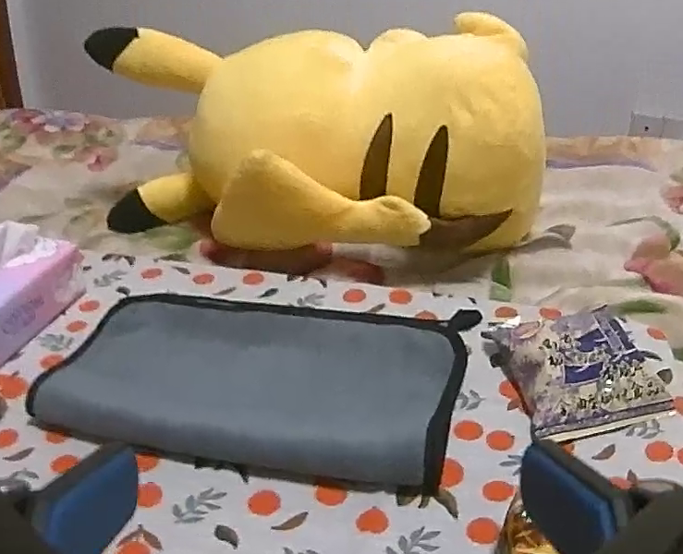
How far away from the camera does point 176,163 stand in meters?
0.970

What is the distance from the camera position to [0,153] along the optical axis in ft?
3.135

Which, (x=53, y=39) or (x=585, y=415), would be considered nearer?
(x=585, y=415)

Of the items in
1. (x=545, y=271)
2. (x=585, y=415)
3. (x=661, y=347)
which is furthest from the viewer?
(x=545, y=271)

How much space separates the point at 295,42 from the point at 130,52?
0.185m

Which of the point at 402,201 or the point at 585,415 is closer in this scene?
the point at 585,415

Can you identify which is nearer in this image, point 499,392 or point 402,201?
point 499,392

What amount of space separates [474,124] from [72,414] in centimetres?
43.9

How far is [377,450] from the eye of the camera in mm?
422

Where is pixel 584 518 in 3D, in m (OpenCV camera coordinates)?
(0.041, 0.041, 0.106)

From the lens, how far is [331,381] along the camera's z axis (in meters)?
0.499

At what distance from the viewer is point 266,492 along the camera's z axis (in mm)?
422

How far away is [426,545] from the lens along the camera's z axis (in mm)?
384

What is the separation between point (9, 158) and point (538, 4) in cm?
125.3

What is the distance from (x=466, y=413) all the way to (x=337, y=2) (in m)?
1.427

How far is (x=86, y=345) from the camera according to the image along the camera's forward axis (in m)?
0.541

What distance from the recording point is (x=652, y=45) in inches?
59.57

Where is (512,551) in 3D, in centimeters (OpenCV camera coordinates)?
(9.1, 14.5, 33.5)

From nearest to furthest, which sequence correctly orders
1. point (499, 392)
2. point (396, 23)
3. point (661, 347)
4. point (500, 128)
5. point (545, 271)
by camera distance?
point (499, 392) → point (661, 347) → point (500, 128) → point (545, 271) → point (396, 23)

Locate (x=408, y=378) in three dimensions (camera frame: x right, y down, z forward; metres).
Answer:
(0.049, 0.075, 0.502)

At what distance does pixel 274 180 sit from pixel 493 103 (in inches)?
8.73

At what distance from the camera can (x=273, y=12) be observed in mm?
1714

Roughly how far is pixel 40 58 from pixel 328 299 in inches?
69.45
